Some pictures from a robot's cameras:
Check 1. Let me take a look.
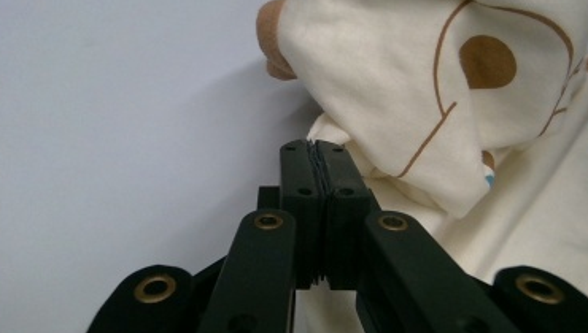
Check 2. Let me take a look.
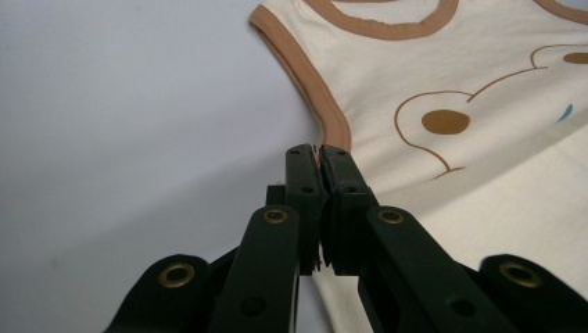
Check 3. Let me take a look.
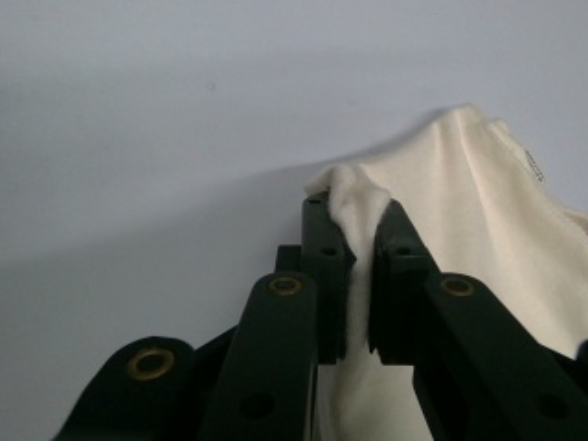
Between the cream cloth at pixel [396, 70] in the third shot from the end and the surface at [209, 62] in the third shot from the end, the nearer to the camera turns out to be the cream cloth at pixel [396, 70] in the third shot from the end.
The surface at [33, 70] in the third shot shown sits 0.13 metres from the camera.
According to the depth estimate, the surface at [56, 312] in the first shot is 0.12 metres from the camera.
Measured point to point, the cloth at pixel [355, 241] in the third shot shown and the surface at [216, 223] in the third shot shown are 0.06 metres apart.
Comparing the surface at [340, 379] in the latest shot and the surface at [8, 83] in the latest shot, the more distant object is the surface at [8, 83] in the latest shot.
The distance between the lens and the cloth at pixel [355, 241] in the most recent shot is 0.09 metres.
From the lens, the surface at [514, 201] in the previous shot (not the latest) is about 0.17 metres away.
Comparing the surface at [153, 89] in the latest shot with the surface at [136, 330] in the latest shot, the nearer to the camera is the surface at [136, 330] in the latest shot.
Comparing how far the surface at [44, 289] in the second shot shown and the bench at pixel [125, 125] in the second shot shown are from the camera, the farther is the bench at pixel [125, 125] in the second shot shown.
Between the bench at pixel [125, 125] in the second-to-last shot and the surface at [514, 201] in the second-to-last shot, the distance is 0.21 metres.
